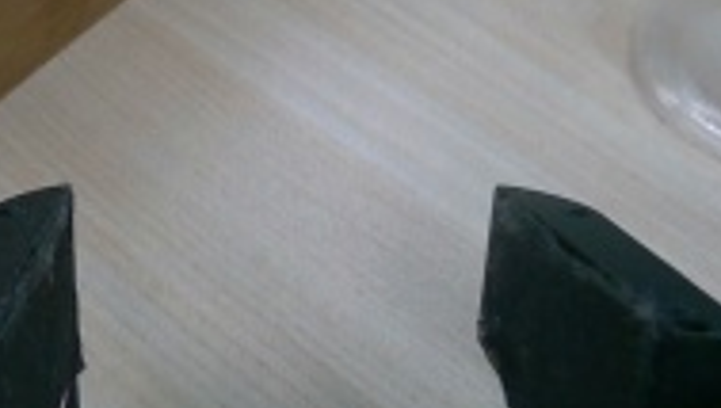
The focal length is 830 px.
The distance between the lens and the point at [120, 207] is 5.6 inches.
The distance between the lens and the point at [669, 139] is 6.3 inches.
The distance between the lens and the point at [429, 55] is 6.5 inches.
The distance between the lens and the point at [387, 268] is 5.6 inches.
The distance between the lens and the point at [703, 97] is 6.2 inches.
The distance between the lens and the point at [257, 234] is 5.6 inches.
